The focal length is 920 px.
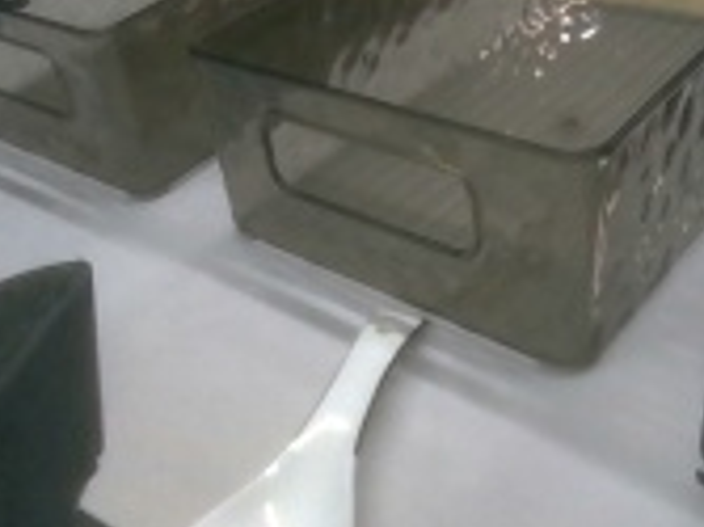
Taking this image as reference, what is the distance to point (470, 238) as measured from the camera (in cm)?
30.7

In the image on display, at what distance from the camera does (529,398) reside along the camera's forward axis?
10.64 inches

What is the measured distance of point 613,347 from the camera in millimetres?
283

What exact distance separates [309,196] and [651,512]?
0.474 ft

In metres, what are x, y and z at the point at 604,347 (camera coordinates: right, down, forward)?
(0.077, 0.026, 0.281)

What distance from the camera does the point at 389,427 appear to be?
267 millimetres

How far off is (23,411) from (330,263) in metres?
0.25

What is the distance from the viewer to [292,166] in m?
0.31

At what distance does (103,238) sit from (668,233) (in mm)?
210

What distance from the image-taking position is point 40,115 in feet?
1.29

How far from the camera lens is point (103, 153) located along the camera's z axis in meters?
0.38

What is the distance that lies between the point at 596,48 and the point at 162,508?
306 millimetres

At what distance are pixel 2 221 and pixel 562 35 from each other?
0.28 m

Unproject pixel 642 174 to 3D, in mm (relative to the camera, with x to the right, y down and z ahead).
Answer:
(80, -25, 256)

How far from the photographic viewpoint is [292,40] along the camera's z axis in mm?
349

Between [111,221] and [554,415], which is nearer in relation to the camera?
[554,415]

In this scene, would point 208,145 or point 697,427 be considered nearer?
point 697,427

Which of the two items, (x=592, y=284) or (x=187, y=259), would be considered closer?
(x=592, y=284)

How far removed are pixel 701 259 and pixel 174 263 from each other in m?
0.19

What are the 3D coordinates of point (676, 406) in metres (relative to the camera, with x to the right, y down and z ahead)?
(0.092, 0.040, 0.263)

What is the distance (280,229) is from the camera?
1.097ft

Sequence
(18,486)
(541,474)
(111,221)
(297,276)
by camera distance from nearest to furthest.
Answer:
(18,486) → (541,474) → (297,276) → (111,221)

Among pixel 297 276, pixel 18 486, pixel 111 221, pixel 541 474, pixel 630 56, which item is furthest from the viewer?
pixel 630 56
